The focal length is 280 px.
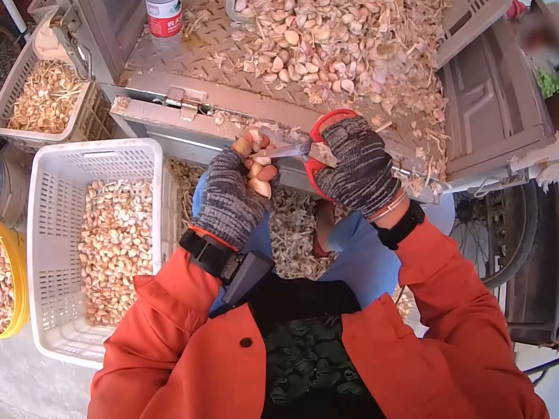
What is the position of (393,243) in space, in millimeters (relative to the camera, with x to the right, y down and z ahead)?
(148, 44, 341)

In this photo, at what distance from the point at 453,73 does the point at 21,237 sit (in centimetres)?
126.9

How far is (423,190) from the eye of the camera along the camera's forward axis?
0.568 meters

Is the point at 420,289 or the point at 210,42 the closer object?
the point at 420,289

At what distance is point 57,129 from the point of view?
621 mm

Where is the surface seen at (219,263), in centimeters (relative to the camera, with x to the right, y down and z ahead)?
(-6.4, 6.0, 29.6)

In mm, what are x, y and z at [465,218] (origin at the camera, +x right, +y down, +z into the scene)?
(706, 48, 891)

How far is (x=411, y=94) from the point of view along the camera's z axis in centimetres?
55.2

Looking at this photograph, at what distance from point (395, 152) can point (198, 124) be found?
398mm

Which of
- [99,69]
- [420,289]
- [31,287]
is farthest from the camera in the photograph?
[31,287]

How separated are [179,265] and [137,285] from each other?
0.182ft

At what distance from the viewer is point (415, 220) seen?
1.051 feet

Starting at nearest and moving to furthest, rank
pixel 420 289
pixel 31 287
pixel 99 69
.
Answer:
pixel 420 289
pixel 99 69
pixel 31 287

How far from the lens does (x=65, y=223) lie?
2.125 feet

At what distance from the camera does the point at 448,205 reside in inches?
36.12

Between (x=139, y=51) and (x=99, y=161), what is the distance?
0.347 m

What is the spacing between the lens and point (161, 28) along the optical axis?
1.266 ft

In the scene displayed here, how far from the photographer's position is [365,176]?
317mm

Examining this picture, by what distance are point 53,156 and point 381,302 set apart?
77.0cm

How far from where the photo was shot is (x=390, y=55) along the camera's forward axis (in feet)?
1.620

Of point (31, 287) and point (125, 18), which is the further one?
point (31, 287)

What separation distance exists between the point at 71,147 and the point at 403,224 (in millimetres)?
705
